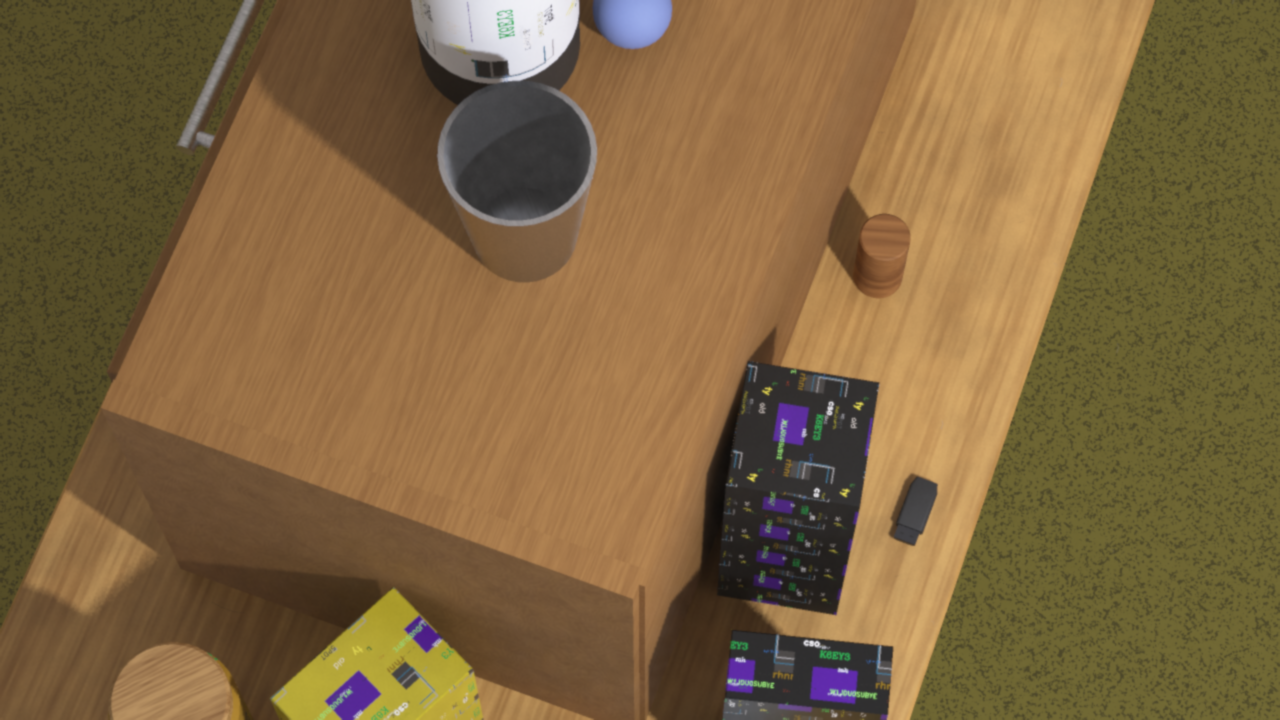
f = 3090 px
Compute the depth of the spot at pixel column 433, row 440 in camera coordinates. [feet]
5.3 feet
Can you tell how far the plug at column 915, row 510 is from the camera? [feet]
6.2 feet
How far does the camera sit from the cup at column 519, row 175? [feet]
5.4 feet
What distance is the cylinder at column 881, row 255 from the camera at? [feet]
6.2 feet
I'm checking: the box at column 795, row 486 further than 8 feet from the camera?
no
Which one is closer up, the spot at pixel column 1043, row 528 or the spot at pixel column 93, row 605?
the spot at pixel column 93, row 605
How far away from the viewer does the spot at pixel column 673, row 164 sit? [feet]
5.4 feet
